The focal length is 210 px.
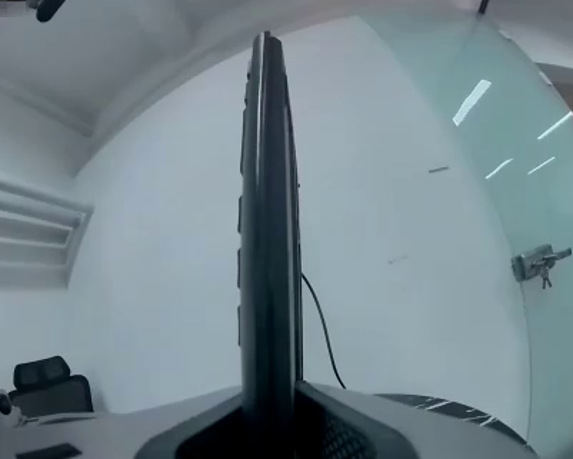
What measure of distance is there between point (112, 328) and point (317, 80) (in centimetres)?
166.1

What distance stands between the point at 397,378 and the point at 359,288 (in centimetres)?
34.5

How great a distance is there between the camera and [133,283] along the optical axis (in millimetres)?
937

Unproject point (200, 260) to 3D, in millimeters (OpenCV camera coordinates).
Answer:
(-363, 124, 867)

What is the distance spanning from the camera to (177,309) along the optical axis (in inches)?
32.96

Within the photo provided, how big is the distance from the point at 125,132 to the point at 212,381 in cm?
165.8

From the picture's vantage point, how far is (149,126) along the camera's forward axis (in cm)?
120.3

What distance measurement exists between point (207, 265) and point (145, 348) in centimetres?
56.5

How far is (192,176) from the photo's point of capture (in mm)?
991

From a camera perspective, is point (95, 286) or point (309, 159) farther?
point (95, 286)

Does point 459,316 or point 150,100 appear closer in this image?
point 459,316

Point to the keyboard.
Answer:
(270, 275)

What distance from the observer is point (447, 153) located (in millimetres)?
734

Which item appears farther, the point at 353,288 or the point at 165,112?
the point at 165,112

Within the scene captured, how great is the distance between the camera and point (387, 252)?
70.3 cm

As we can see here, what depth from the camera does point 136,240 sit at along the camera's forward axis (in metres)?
0.996

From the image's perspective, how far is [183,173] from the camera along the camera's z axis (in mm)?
1011

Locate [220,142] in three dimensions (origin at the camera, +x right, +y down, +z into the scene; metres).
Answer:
(-0.303, -0.420, 0.999)
